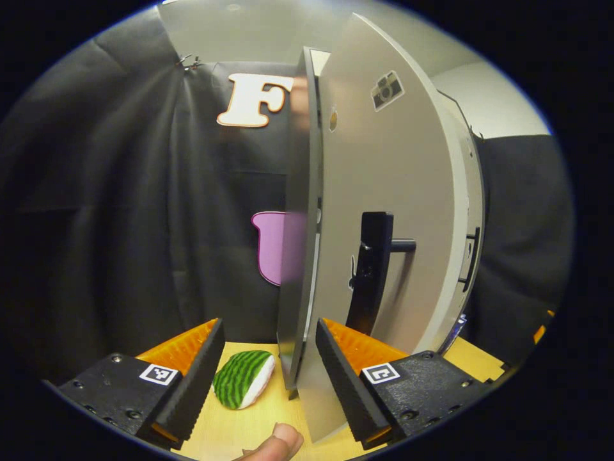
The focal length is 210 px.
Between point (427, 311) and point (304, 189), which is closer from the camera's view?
point (427, 311)

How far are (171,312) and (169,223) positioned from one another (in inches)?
13.08

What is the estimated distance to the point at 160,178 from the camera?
48.2cm

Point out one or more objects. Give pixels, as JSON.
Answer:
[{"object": "table", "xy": [245, 428]}, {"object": "black handle", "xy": [371, 269]}]

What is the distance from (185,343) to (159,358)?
2.3 cm

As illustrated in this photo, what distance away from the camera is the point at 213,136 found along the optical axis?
0.591 metres

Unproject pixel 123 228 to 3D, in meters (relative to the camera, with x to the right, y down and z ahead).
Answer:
(-0.431, -0.007, 0.339)

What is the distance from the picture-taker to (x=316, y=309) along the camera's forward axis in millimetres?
328

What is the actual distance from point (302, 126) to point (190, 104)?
1.728 feet

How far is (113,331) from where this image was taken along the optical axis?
0.812ft

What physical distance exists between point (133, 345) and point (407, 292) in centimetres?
61.3

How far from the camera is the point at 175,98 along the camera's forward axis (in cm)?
47.7

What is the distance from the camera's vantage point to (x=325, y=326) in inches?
5.00

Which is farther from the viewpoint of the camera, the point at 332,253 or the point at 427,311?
the point at 332,253

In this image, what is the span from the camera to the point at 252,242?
693mm

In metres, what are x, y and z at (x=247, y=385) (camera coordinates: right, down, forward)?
(-0.128, 0.456, 0.367)

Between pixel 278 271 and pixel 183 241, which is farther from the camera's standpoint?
pixel 278 271

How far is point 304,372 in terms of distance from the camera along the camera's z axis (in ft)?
1.093
